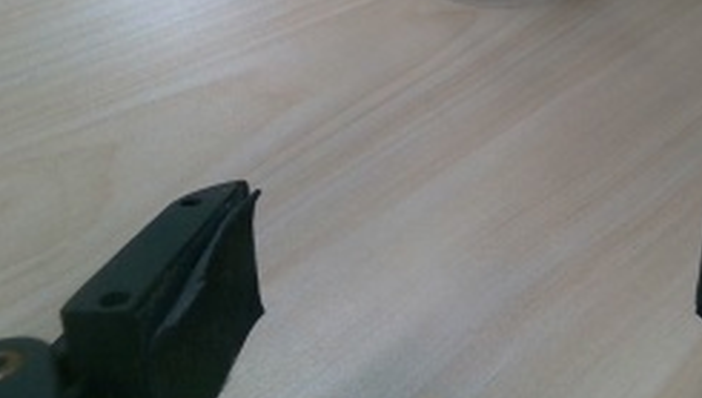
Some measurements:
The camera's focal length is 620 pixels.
Q: Is distance camera to the spot at pixel (689, 55) smaller than 0.4 meters? Return a boolean.
A: true
Q: i need the depth for the spot at pixel (47, 12)
In m, please. Number only.
A: 0.220
Q: How far does the camera sit from the spot at pixel (133, 187)? In m, please. Number only.
A: 0.179
Q: What's the depth to the spot at pixel (422, 347)? In m, please. Number only.
A: 0.153
Q: What's the 3D distance the spot at pixel (457, 138) to the spot at pixel (422, 347)? In m, please. Number only.
A: 0.070
